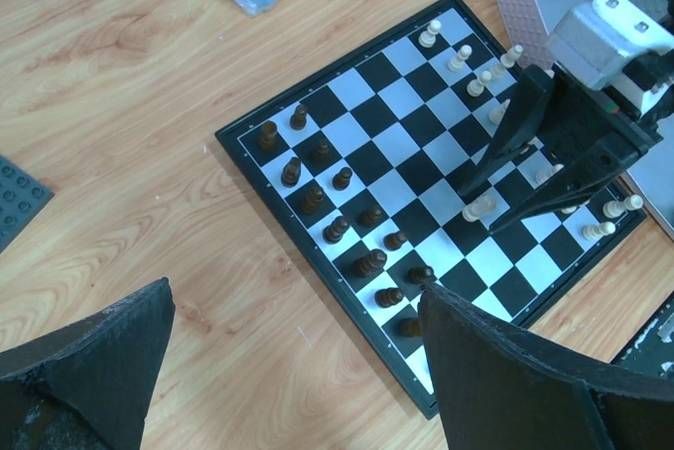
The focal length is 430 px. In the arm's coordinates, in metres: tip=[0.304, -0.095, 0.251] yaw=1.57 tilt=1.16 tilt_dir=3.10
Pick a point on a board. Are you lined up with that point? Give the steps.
Board: at (398, 117)
Going straight down, the gripper lands at: (269, 331)
Gap right in the picture ~ 0.121 m
Gap up in the picture ~ 0.208 m
Picture right, in the arm's axes = (cos(yaw), sin(yaw)) = (cos(1.57), sin(1.57)) = (0.001, 1.000)
Picture up, in the arm's axes = (-sin(yaw), cos(yaw)) = (-1.000, 0.001)
Move = gap right * picture right + gap up * picture up = 0.121 * (0.001, 1.000) + 0.208 * (-1.000, 0.001) = (-0.208, 0.121) m
Goal = tip + move = (0.304, -0.095) + (-0.208, 0.121) = (0.096, 0.026) m
Length of the move = sqrt((-0.208)**2 + 0.121**2) = 0.241 m
Lined up (within 0.02 m)? 0.241 >= 0.02, so no
